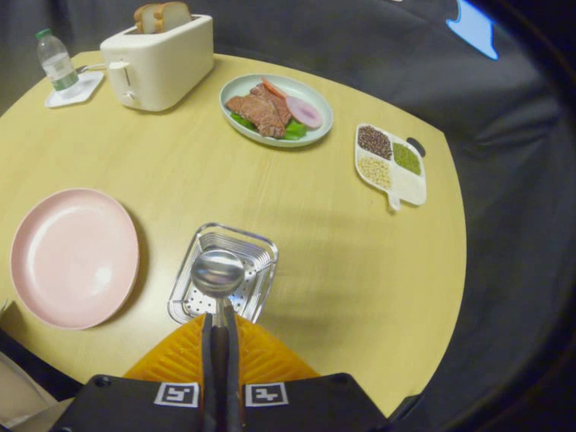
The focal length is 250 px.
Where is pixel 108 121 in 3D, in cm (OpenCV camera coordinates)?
(-31.2, -20.6, 33.4)

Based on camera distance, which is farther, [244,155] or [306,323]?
[244,155]

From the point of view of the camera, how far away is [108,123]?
332mm

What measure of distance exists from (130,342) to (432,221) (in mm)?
520

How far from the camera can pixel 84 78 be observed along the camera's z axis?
0.362 metres

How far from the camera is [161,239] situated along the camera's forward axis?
284 millimetres

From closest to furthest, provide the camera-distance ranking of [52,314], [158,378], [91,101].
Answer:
[158,378] < [52,314] < [91,101]

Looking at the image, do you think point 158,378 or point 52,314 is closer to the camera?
point 158,378

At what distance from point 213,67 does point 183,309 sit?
55.8cm

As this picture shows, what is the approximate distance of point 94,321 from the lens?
7.77 inches

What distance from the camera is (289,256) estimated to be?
317mm

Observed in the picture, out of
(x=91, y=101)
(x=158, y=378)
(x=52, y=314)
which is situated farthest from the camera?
(x=91, y=101)

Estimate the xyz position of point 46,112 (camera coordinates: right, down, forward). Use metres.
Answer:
(-0.516, -0.286, 0.307)

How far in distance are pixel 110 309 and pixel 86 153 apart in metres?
0.297

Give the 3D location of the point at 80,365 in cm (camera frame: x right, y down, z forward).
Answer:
(-25.4, 23.7, 18.1)

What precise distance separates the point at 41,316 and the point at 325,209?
1.409 ft

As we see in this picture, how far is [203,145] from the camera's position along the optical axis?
35.4 cm

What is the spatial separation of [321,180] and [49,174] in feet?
1.496

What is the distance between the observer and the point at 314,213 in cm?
35.0

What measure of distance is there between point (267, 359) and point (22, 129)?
671 millimetres

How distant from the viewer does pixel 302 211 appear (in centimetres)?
34.7

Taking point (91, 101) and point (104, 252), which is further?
point (91, 101)

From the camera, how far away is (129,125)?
34.0 cm
